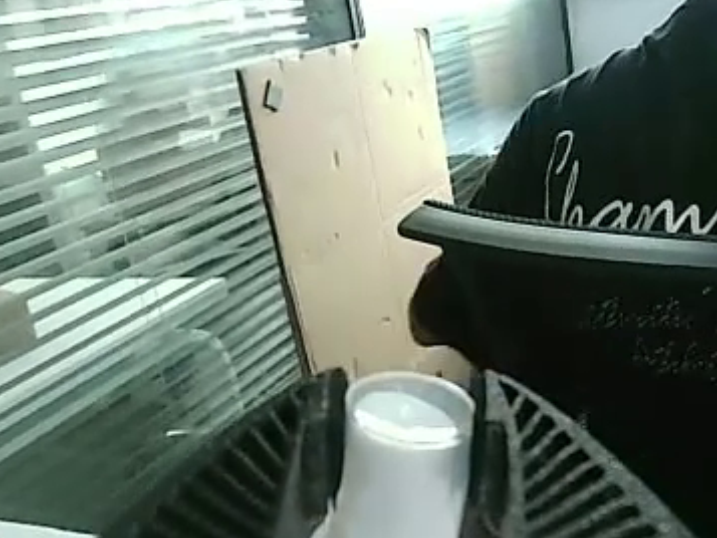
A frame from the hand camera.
- The point at (183, 474) closer than 30 cm to the lens?
(A) No (B) Yes
- B
- What's the camera's distance to the point at (39, 308)?
(A) 233.9 cm (B) 56.8 cm (C) 91.0 cm (D) 145.9 cm
- C
- How distant is the point at (113, 472) from the point at (627, 512)?
(A) 150.9 cm (B) 57.7 cm (C) 35.7 cm (D) 93.3 cm
- D
- What depth does the camera see the point at (627, 512) at?
(A) 10.3 cm (B) 6.6 cm
- A
- How far back from the lens is the point at (113, 472)?
(A) 97.4 cm (B) 47.3 cm (C) 23.0 cm
- A
- Length of the straight line joining the point at (107, 99) and the point at (39, 308)?
(A) 39.8 cm (B) 23.1 cm
- B
